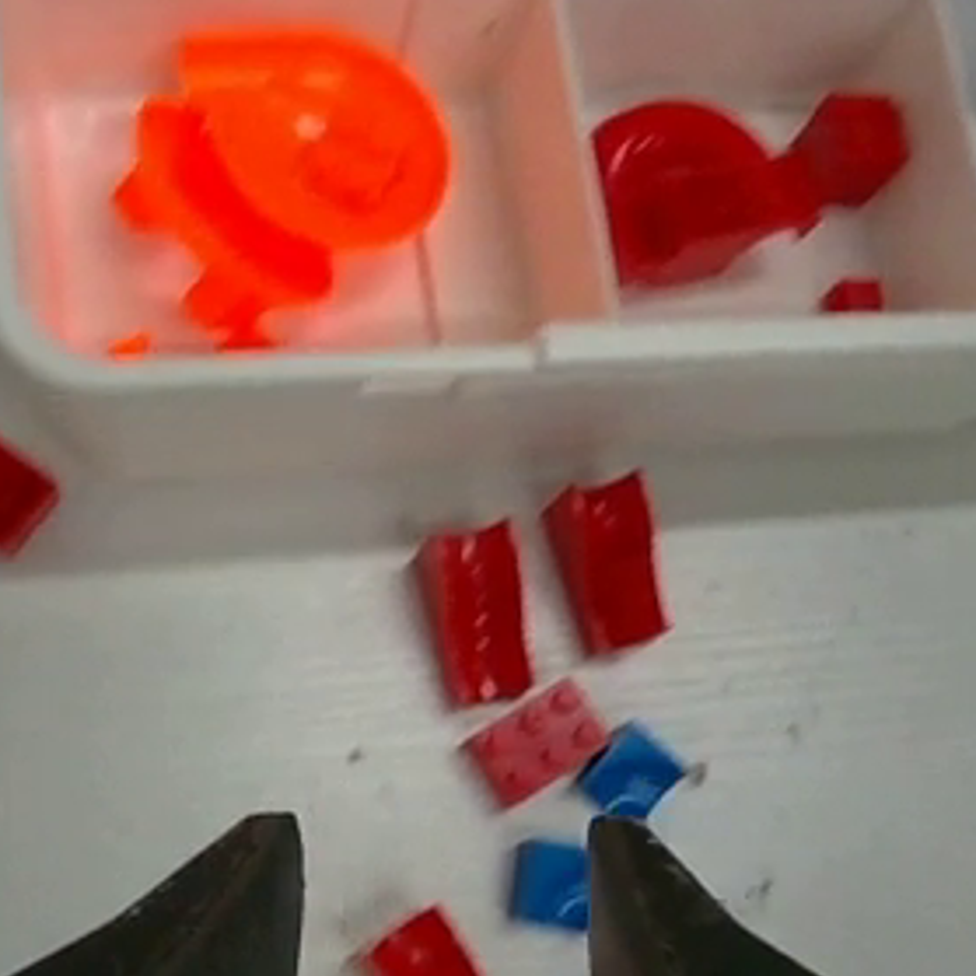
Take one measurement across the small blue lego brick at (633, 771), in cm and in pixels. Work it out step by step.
Actual span ≈ 1.7 cm
Endpoints: (599, 806), (659, 746)
Span in pixels = √((659 − 599)² + (806 − 746)²) = 85 px
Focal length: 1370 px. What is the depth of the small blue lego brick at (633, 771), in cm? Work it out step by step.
Distance = focal length × actual span ÷ span in pixels = 1370 × 1.7 ÷ 85 = 27.4 cm
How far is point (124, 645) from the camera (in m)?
0.255
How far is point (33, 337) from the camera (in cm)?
20.1
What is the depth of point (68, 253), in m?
0.265
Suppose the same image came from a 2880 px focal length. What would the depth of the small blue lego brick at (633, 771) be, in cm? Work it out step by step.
Distance = focal length × actual span ÷ span in pixels = 2880 × 1.7 ÷ 85 = 57.6 cm
